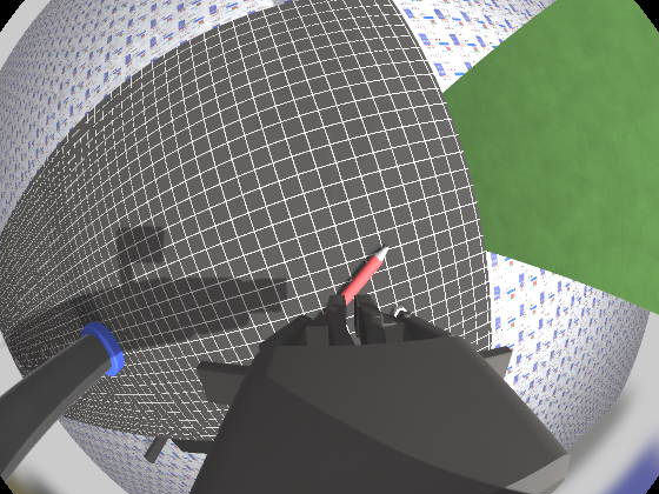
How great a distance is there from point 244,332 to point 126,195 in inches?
8.64

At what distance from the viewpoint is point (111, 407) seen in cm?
27.7

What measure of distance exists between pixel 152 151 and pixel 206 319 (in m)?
0.205

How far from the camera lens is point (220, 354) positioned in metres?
0.257

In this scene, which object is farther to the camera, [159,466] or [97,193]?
[159,466]

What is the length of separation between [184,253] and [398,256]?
0.748 ft

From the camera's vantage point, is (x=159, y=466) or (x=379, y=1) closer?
(x=379, y=1)

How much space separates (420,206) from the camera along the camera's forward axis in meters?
0.237

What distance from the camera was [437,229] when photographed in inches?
9.49

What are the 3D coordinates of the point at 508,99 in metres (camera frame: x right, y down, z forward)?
(0.432, -0.361, 0.411)

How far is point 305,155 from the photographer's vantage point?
8.90 inches

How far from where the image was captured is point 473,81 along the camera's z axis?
50.0cm

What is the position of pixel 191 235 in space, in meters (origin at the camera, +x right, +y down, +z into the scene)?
(-0.147, -0.013, 0.234)

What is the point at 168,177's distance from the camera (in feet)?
0.732

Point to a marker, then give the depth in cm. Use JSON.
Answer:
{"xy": [364, 275], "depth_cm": 23.4}

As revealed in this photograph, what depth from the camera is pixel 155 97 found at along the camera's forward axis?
206mm

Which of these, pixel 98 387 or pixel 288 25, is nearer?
pixel 288 25

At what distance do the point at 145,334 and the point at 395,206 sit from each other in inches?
13.74
